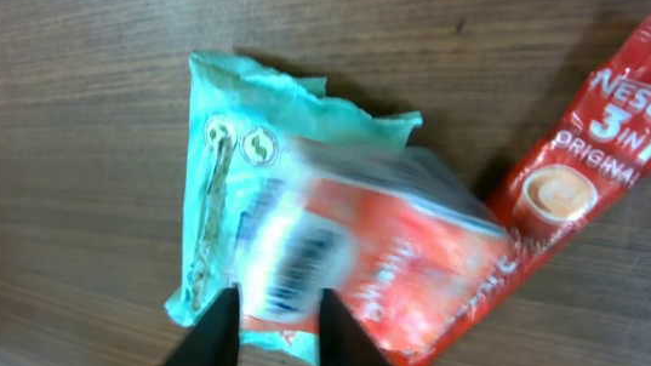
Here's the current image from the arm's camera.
### I need to line up with the packet located at (604, 147). How far sideways? Round it. Use a full sentence.
The side offset from the fingertips to the packet located at (604, 147) works out to 0.09 metres right.

### Along the direction of approach, how far does the packet located at (604, 147) lie ahead of the tips? Round it. Use a full sentence.
Looking down the gripper's axis, the fingertips are behind the packet located at (604, 147) by 0.03 metres.

### Tell me whether the hand should shift up or down, as the wrist camera sees it, to point at the packet located at (604, 147). Use a full sentence.
In the wrist camera frame, the gripper points at the packet located at (604, 147) by going up.

